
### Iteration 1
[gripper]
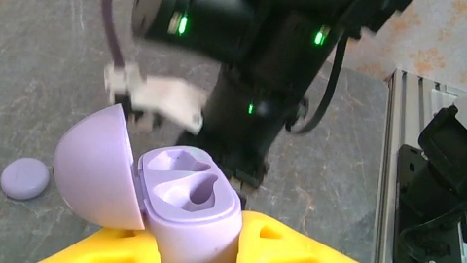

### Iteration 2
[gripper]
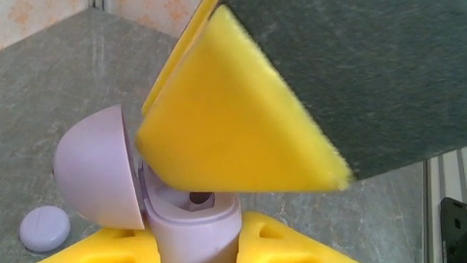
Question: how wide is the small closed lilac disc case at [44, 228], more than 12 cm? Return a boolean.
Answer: False

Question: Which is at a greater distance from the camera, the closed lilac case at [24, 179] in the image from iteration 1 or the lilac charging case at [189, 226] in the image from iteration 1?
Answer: The closed lilac case sits farther back.

